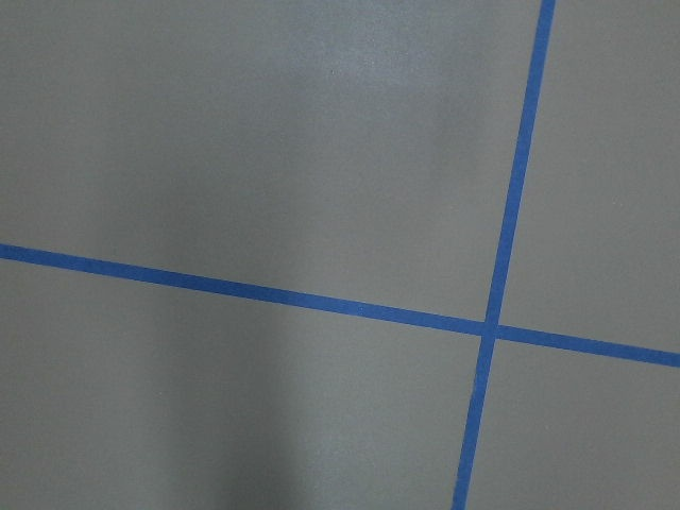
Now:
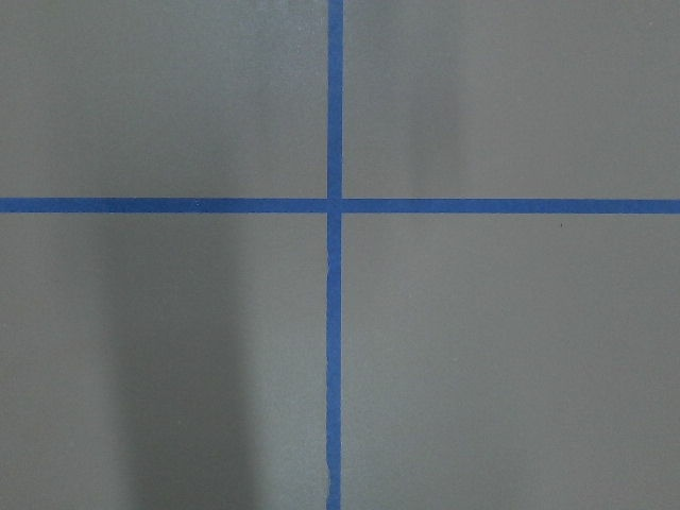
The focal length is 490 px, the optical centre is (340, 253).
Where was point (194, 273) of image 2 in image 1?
[345, 371]
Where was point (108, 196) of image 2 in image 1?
[279, 286]
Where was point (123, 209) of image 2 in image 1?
[290, 301]
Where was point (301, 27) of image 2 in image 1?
[487, 157]
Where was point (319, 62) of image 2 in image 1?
[498, 192]
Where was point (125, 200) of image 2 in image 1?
[294, 292]
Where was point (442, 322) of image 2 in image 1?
[569, 456]
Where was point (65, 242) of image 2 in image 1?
[230, 323]
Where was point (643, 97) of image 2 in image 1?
out of view
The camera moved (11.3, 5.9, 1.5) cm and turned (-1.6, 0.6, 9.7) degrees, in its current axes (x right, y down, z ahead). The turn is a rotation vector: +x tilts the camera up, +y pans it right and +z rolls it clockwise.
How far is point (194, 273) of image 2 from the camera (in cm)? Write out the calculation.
Match in image 1: (345, 371)
Lens distortion: small
With the camera's turn undone = (345, 371) rotated by (1.6, -0.6, -9.7) degrees = (358, 355)
Shift in x = 358 - 194 = 164 px
Pixels from centre = 358 - 340 = 18 px
Depth = (focal length × move right - pixels from centre × move ahead) / shift = (490 × 11.3 - 18 × 1.5) / 164 = (5537 - 27) / 164 = 5510 / 164 = 33.6 cm
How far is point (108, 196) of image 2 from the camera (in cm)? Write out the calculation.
Match in image 1: (279, 286)
Lens distortion: small
With the camera's turn undone = (279, 286) rotated by (1.6, -0.6, -9.7) degrees = (279, 283)
Shift in x = 279 - 108 = 171 px
Pixels from centre = 279 - 340 = -61 px
Depth = (focal length × move right - pixels from centre × move ahead) / shift = (490 × 11.3 - (-61) × 1.5) / 171 = (5537 - (-91.5)) / 171 = 5628.5 / 171 = 32.9 cm
